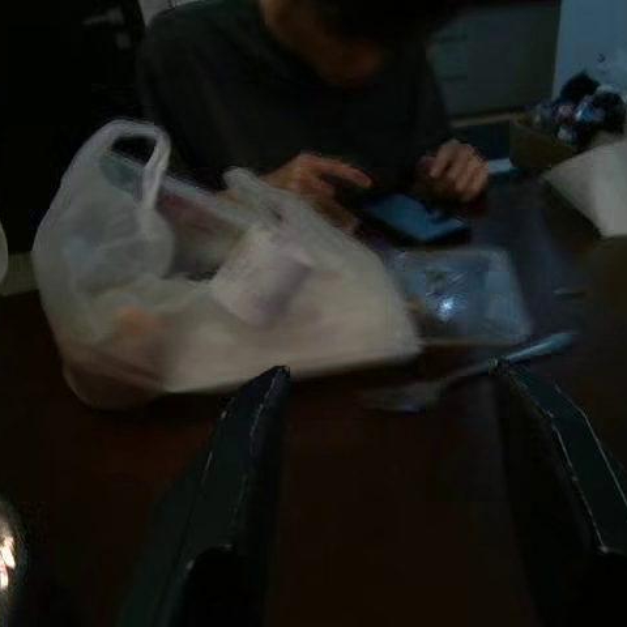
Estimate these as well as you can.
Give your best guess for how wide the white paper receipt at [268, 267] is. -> 0.050 m
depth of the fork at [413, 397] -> 0.365 m
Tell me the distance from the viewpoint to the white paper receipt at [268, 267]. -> 0.342 m
